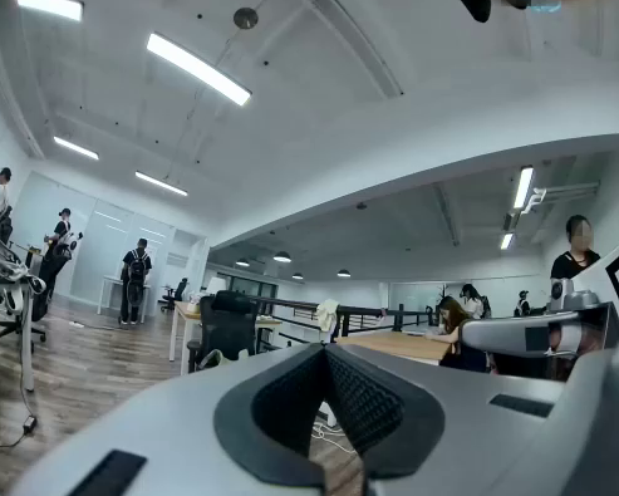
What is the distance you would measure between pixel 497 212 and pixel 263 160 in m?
5.80

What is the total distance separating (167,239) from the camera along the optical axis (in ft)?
14.50

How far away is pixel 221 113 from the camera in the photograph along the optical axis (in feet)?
8.96

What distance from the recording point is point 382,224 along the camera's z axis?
5.05 m

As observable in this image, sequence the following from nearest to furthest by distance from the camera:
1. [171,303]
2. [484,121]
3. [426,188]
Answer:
[484,121], [426,188], [171,303]

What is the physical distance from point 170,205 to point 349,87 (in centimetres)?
495.5

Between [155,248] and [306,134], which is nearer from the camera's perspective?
[306,134]

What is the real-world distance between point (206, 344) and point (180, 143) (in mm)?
4179

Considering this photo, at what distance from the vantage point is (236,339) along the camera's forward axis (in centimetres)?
143.8

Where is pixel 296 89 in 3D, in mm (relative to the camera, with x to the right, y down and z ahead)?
(-214, -2208, 2207)

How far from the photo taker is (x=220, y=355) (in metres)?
1.07

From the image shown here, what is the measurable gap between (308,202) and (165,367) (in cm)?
266.1

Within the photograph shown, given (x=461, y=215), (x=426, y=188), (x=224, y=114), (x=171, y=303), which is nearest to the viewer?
(x=224, y=114)

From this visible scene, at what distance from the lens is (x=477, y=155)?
106.1cm

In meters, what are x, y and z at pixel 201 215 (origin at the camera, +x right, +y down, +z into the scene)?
(-3.064, -0.925, 5.012)

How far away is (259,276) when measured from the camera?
22.494ft

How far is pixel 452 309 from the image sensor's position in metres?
1.41

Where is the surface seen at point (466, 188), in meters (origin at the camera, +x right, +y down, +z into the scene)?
(3.215, -1.249, 3.081)

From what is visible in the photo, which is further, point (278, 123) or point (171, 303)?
point (171, 303)

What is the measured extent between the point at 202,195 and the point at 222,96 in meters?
3.22

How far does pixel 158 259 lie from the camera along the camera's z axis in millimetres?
4217

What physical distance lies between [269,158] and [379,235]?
151.45 inches
